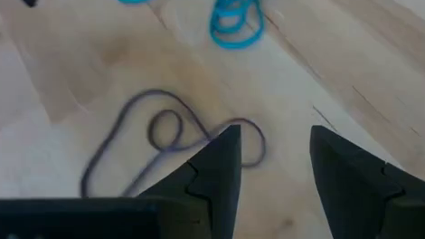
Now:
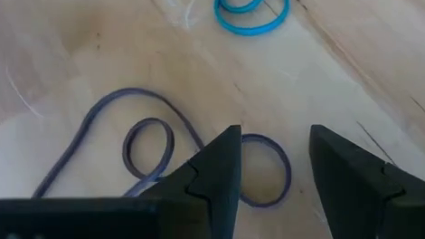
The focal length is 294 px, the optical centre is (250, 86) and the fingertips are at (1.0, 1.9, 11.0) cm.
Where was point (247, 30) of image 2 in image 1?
[233, 44]
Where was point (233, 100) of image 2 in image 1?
[225, 95]
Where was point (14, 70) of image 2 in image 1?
[68, 80]
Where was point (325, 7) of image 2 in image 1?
[290, 25]
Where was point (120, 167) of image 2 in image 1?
[145, 144]
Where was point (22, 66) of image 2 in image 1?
[74, 78]
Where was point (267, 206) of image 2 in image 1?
[250, 167]
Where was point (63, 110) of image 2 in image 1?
[105, 107]
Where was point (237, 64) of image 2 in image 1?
[227, 69]
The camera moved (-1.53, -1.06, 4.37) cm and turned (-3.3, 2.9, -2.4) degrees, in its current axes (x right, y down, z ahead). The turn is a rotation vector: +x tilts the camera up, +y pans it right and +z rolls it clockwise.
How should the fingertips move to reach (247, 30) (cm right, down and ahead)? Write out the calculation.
In image 1: (233, 44)
Lens distortion: small
Without the rotation = (233, 44) rotated by (3.3, -2.9, 2.4) degrees = (220, 25)
Shift in x = 220 - 247 = -27 px
Pixels from centre = 220 - 250 = -30 px
Depth = (focal length * move right - pixels from centre * move ahead) / shift = (294 * (-1.53) - (-30) * 4.37) / (-27) = (-449.82 - (-131.1)) / (-27) = -318.72 / (-27) = 11.8 cm
Right of the camera = (x - centre x) * depth / focal length = (247 - 250) * 11.8 / 294 = -0.1 cm
Down from the camera = (y - centre y) * depth / focal length = (30 - 86) * 11.8 / 294 = -2.2 cm
Offset = (right, down, depth) - fingertips = (-0.1, -2.2, 11.8) - (1.0, 1.9, 11.0) = (-1.1, -4.1, 0.8) cm
Is that point where the fingertips would close? no
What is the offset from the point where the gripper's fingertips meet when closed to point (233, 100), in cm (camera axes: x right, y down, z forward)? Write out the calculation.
In image 1: (225, 95)
Lens distortion: small
Without the rotation = (225, 95) rotated by (3.3, -2.9, 2.4) degrees = (210, 77)
Shift in x = 210 - 233 = -23 px
Pixels from centre = 210 - 250 = -40 px
Depth = (focal length * move right - pixels from centre * move ahead) / shift = (294 * (-1.53) - (-40) * 4.37) / (-23) = (-449.82 - (-174.8)) / (-23) = -275.02 / (-23) = 12.0 cm
Right of the camera = (x - centre x) * depth / focal length = (233 - 250) * 12.0 / 294 = -0.7 cm
Down from the camera = (y - centre y) * depth / focal length = (100 - 86) * 12.0 / 294 = 0.6 cm
Offset = (right, down, depth) - fingertips = (-0.7, 0.6, 12.0) - (1.0, 1.9, 11.0) = (-1.7, -1.3, 1.0) cm
Is that point where the fingertips would close? maybe
